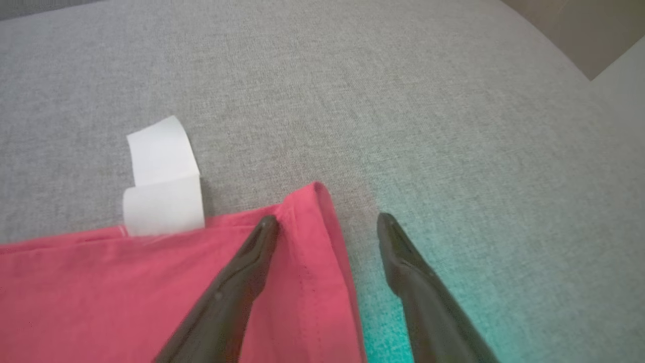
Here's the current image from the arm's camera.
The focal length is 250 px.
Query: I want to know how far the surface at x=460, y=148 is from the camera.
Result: 13.0 centimeters, roughly.
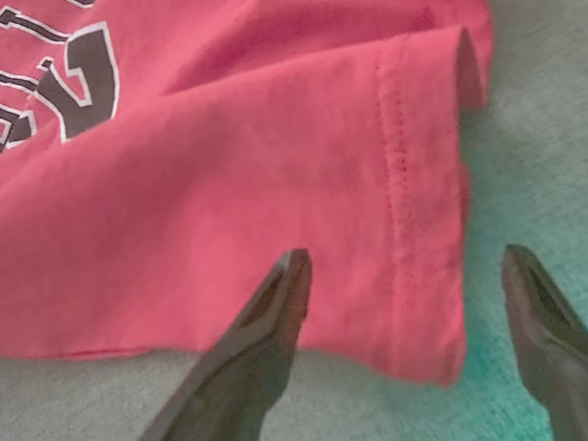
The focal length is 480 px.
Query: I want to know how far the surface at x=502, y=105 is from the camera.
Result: 13.3 centimeters, roughly.
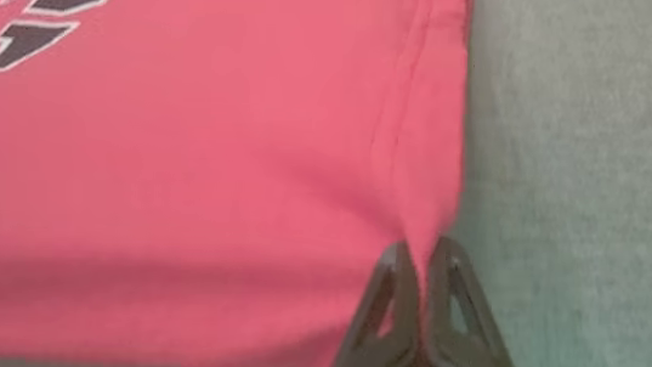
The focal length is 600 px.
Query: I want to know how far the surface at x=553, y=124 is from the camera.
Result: 18.2 centimeters, roughly.
